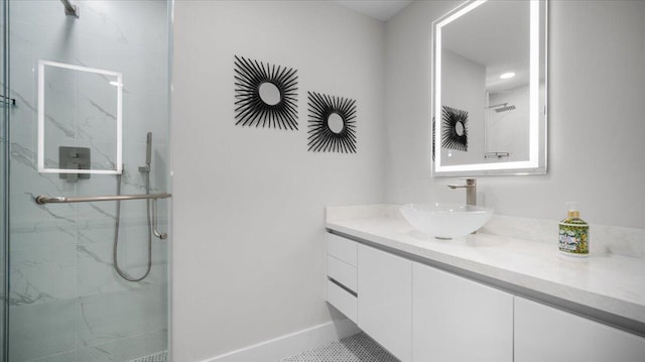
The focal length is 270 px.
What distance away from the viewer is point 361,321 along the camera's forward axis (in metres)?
1.50

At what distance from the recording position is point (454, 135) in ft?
5.44

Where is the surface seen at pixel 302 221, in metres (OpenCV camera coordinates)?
(-0.13, 0.27, 1.76)

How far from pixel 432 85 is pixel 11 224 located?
88.8 inches

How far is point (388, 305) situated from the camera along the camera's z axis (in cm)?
130

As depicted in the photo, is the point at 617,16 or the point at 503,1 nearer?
the point at 617,16

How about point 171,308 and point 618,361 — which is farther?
point 171,308

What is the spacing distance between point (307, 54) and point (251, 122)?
628 mm

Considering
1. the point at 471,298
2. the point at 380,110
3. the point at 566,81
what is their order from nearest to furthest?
the point at 471,298 → the point at 566,81 → the point at 380,110

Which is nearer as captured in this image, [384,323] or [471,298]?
[471,298]

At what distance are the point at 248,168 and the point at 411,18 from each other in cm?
157

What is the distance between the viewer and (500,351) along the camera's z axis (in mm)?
845

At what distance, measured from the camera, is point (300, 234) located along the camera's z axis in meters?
1.75

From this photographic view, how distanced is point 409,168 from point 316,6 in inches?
51.3

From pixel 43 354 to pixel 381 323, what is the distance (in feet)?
4.97

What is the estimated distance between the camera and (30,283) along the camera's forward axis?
43.8 inches

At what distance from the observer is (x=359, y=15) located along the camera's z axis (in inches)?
79.4

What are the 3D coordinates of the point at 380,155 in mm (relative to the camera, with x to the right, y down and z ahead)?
(458, -199, 2107)

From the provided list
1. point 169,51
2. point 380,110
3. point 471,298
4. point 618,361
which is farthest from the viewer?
point 380,110

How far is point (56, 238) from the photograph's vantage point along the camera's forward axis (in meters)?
1.13

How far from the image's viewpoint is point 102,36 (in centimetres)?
118

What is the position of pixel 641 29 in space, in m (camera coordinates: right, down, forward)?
(1.16, -0.55, 0.97)

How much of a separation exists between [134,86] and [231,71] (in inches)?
19.3
